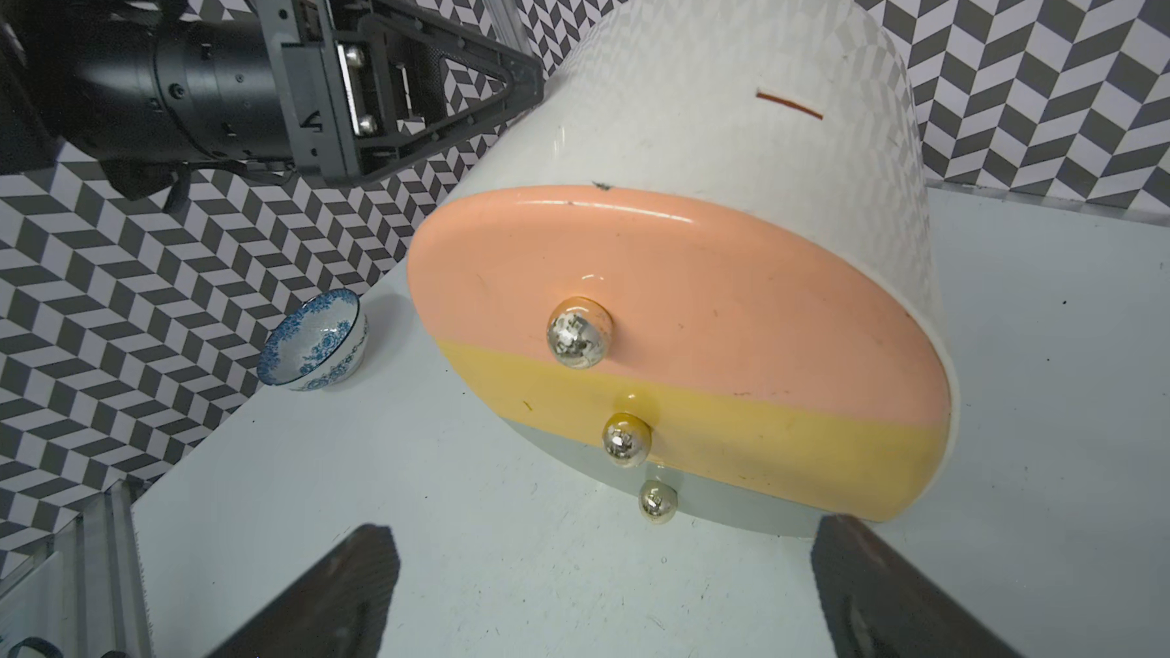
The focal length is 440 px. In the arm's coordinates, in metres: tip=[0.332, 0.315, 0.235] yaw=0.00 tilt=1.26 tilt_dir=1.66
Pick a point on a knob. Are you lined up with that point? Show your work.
Knob: pixel (581, 325)
Spot straight below the gripper: below the image
Gap right in the image ~ -0.002 m
Gap up in the image ~ 0.055 m
Image right, in the arm's axes = (cos(yaw), sin(yaw)) = (cos(0.00), sin(0.00)) = (1.000, 0.000)
Image up, in the arm's axes = (-sin(yaw), cos(yaw)) = (0.000, 1.000)
Move = gap right * image right + gap up * image up = -0.002 * (1.000, 0.000) + 0.055 * (0.000, 1.000) = (-0.002, 0.055) m
Target = tip + move = (0.332, 0.315) + (-0.002, 0.055) = (0.330, 0.370) m
Length of the move = sqrt((-0.002)**2 + 0.055**2) = 0.055 m
Lined up (within 0.02 m)? 0.055 >= 0.02, so no
